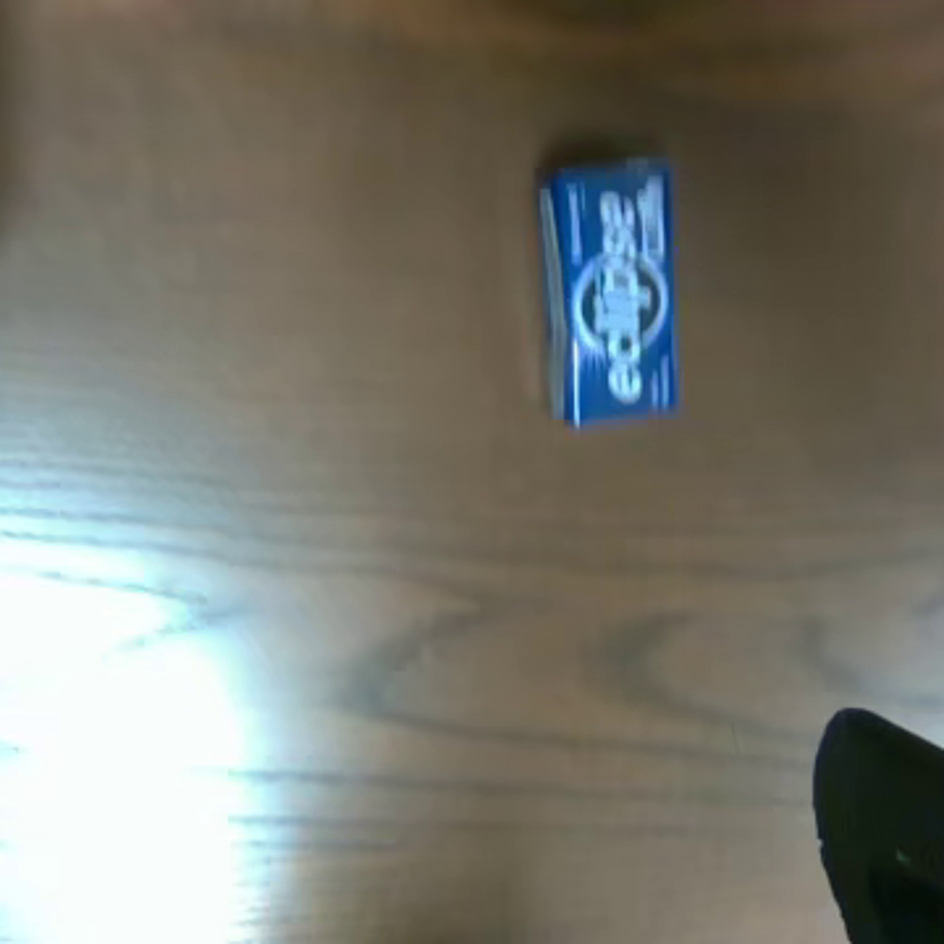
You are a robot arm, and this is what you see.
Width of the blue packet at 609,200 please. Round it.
It measures about 4 cm.
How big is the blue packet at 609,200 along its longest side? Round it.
8 cm or so.
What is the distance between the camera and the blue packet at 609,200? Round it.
Roughly 25 cm.
